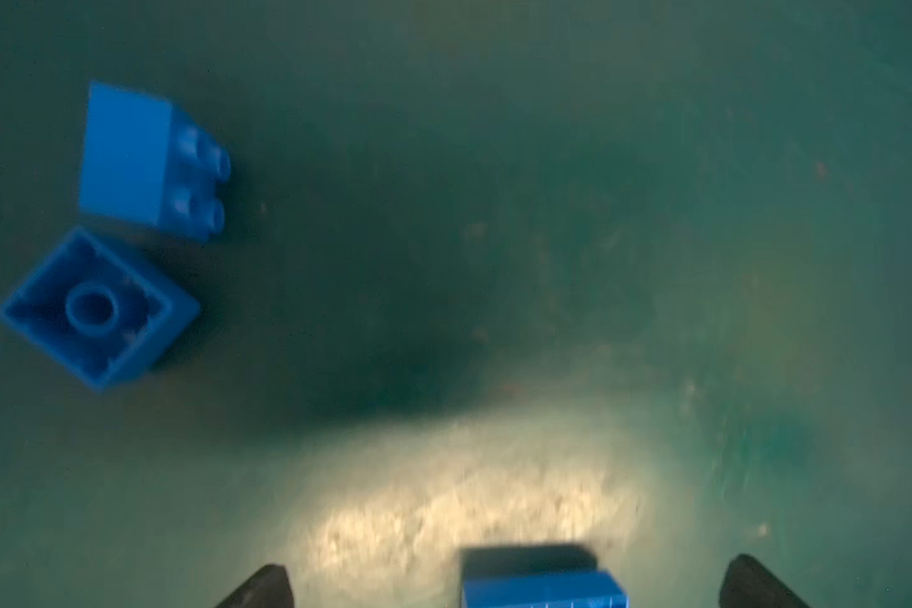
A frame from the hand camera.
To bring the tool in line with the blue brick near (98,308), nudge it left.
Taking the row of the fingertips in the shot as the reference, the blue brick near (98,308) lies above it.
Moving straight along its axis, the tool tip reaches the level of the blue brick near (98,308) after 5.8 cm.
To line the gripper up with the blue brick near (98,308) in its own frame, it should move 12.1 cm left and 3.5 cm up.
